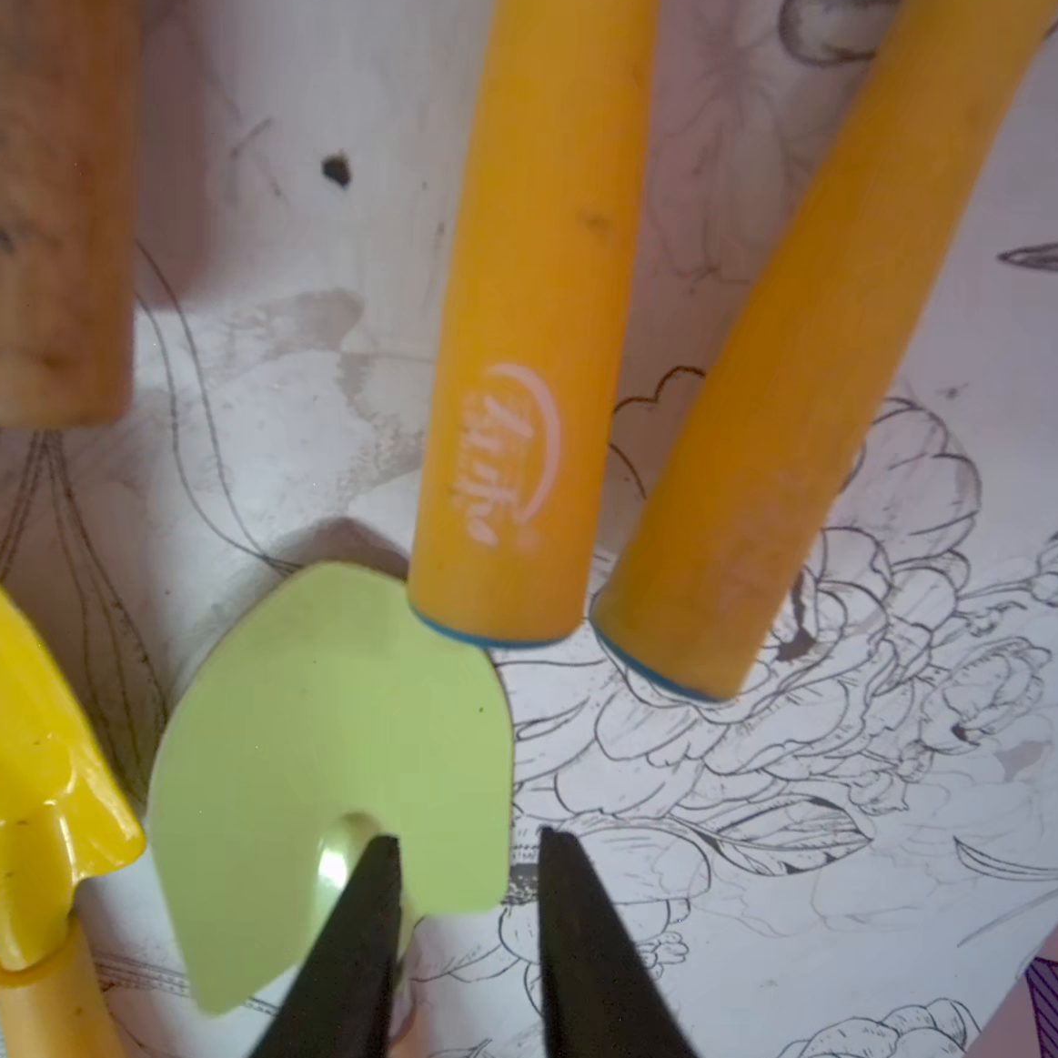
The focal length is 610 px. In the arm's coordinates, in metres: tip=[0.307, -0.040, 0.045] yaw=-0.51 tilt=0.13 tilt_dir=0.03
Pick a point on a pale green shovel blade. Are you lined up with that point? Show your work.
Pale green shovel blade: at (333, 733)
Where the gripper would land: (458, 717)
Error right in the picture ≈ -0.025 m
Error up in the picture ≈ 0.000 m
Picture right, in the arm's axes = (cos(yaw), sin(yaw)) = (cos(-0.51), sin(-0.51)) = (0.873, -0.488)
Picture up, in the arm's axes = (-sin(yaw), cos(yaw)) = (0.488, 0.873)
Move = error right × picture right + error up × picture up = -0.025 × (0.873, -0.488) + 0.000 × (0.488, 0.873) = (-0.022, 0.012) m
New position = tip + move = (0.307, -0.040) + (-0.022, 0.012) = (0.285, -0.028) m
Distance to move = √((-0.022)² + 0.012²) = 0.025 m
Lined up (within 0.02 m)? 0.025 ≥ 0.02, so no
